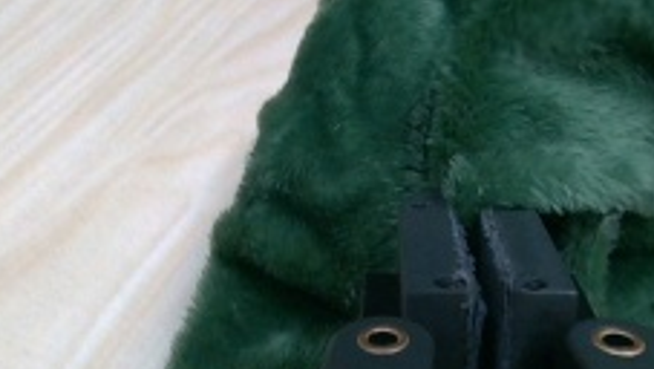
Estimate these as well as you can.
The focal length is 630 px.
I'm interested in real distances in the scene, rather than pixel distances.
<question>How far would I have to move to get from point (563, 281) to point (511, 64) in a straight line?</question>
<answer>Around 43 millimeters, point to point.</answer>
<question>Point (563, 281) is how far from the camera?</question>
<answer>Roughly 75 millimeters.</answer>
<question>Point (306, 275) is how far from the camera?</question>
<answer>About 118 millimeters.</answer>
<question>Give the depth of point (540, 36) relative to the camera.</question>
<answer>About 100 millimeters from the camera.</answer>
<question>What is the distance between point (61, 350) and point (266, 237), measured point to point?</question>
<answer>Around 86 millimeters.</answer>
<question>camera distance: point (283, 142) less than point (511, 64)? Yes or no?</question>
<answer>No.</answer>
